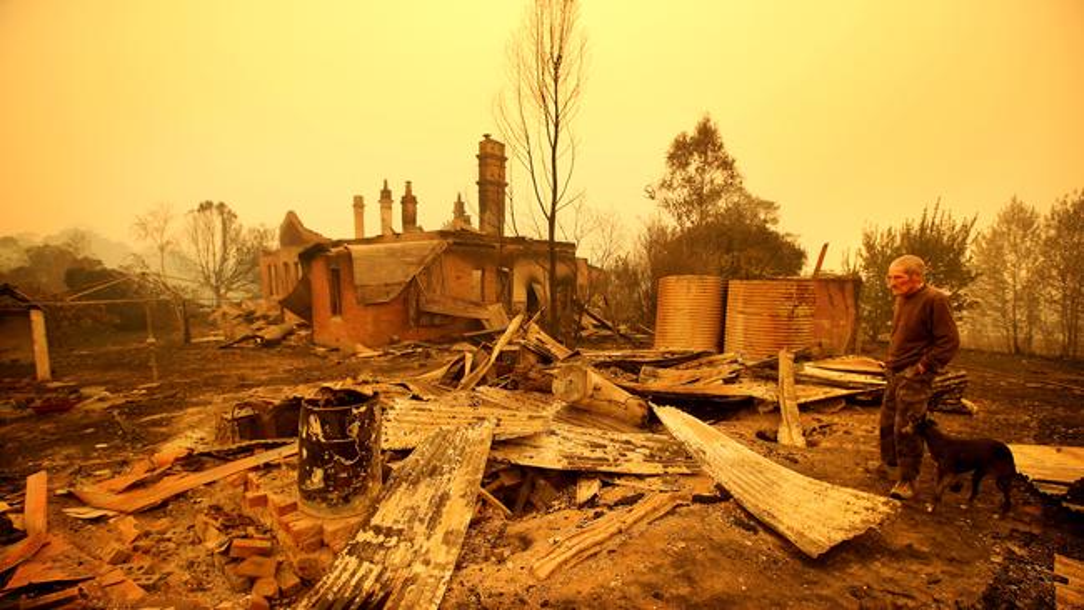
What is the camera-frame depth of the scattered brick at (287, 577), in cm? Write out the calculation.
Edges: (283, 563), (293, 594)
Actual size parallel to the image plane: about 21.1 cm
Apparent size = sqrt((293 - 283)^2 + (594 - 563)^2) = 33 px
Focal length: about 460 px
Depth = focal length * actual size / apparent size = 460 * 21.1 / 33 = 294.1 cm
